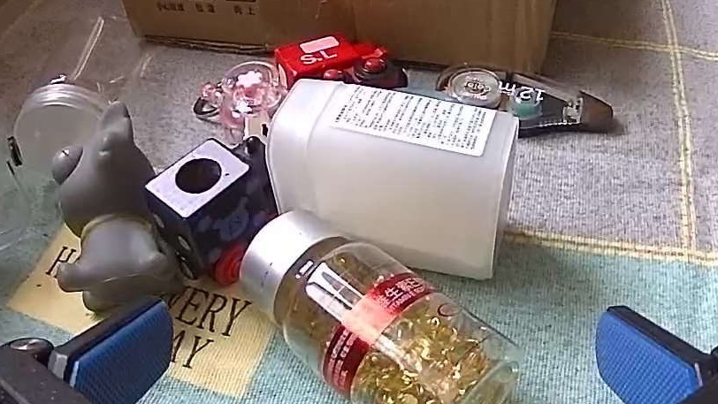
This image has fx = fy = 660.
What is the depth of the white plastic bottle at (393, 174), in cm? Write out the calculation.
Physical size ≈ 8.4 cm
Endpoints: (267, 149), (509, 197)
Size in the image = √((509 - 267)² + (197 - 149)²) = 247 px
Depth = focal length · physical size / size in the image = 660 · 8.4 / 247 = 22.4 cm
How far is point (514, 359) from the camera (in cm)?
20.3
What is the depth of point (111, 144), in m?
0.24
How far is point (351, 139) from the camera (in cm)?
22.2
